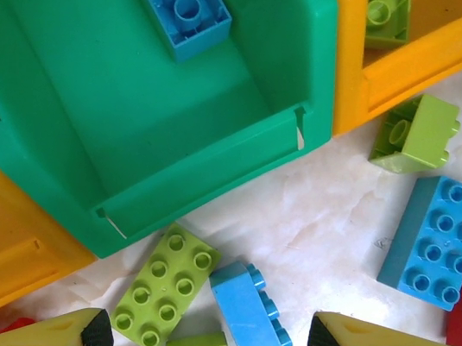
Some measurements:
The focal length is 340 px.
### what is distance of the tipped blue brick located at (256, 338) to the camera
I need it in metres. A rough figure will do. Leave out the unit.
0.16

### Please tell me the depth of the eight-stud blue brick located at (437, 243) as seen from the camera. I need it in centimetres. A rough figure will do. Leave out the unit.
17

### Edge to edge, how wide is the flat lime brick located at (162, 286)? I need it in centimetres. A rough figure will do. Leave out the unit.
3

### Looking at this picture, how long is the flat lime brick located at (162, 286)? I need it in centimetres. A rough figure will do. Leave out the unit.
6

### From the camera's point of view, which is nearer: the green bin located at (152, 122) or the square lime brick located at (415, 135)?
square lime brick

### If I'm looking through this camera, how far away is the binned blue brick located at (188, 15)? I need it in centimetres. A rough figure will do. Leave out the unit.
17

